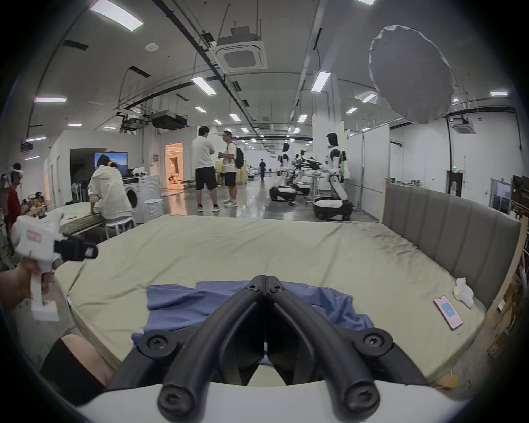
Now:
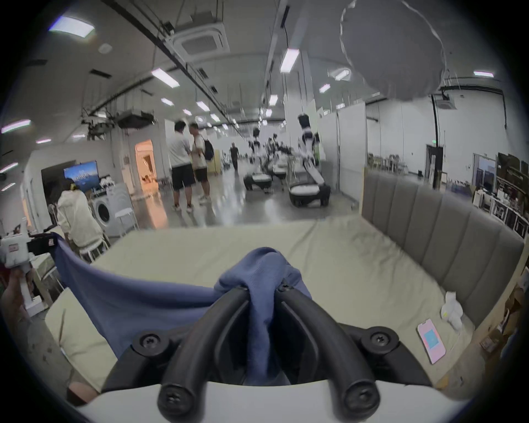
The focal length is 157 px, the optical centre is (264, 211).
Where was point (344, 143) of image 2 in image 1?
[368, 165]
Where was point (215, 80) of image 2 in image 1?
[248, 93]
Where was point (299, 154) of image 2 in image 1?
[326, 169]
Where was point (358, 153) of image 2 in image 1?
[380, 174]
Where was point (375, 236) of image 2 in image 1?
[394, 237]
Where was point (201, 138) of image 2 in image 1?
[233, 146]
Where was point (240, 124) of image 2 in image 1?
[268, 139]
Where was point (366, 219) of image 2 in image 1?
[386, 225]
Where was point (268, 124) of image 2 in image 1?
[295, 141]
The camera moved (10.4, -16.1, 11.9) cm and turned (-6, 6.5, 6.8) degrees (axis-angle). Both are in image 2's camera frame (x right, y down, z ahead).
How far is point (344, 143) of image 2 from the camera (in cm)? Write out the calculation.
Match in image 1: (368, 165)
Lens distortion: too large to triangulate
Estimated depth ≈ 271.6 cm
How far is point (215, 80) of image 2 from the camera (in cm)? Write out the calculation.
Match in image 1: (248, 93)
Lens distortion: too large to triangulate
Estimated depth ≈ 560.5 cm
